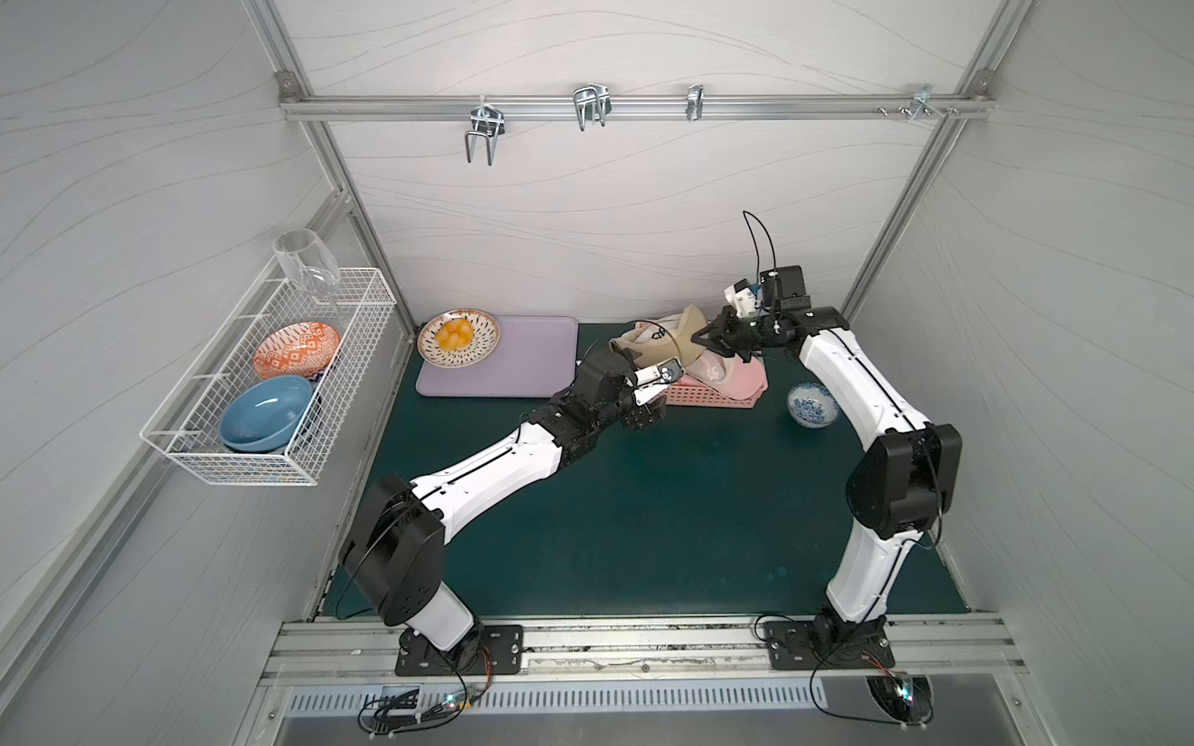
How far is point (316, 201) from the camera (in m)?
0.88
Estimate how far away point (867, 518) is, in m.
0.54
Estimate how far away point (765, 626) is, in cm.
77.1
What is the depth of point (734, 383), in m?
1.01
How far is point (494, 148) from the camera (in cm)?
78.1
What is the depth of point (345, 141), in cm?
89.2
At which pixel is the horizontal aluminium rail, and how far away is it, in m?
(324, 103), 0.814 m
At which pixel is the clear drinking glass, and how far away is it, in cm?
(318, 270), 69.9 cm
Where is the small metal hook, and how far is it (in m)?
(694, 111), 0.793 m
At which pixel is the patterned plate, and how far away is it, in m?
(451, 340), 1.149 m
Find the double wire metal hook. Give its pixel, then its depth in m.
(487, 120), 0.794 m
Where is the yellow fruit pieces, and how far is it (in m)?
(457, 334), 1.159 m
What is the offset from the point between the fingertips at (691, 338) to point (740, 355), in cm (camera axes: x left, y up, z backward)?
-7.6, -3.4, 6.7
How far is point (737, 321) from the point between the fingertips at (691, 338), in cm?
11.4
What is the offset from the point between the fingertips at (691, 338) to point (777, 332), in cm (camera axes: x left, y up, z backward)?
-9.0, -0.4, 20.4
